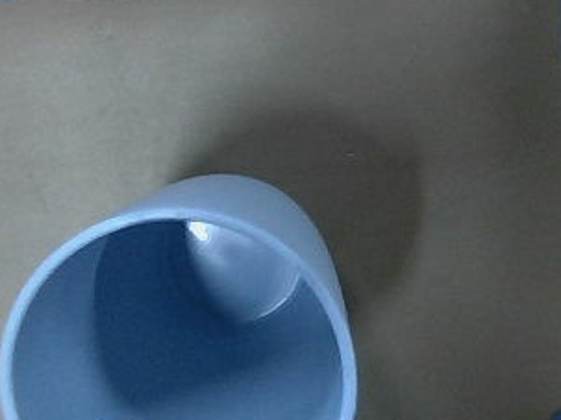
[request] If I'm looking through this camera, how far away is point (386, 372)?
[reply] 12.0 inches
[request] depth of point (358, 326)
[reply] 11.8 inches
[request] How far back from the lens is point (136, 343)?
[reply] 10.4 inches
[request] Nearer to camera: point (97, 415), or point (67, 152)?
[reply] Point (97, 415)
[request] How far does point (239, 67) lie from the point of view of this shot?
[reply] 11.1 inches
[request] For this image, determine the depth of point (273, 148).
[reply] 11.3 inches
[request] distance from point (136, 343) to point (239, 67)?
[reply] 3.7 inches
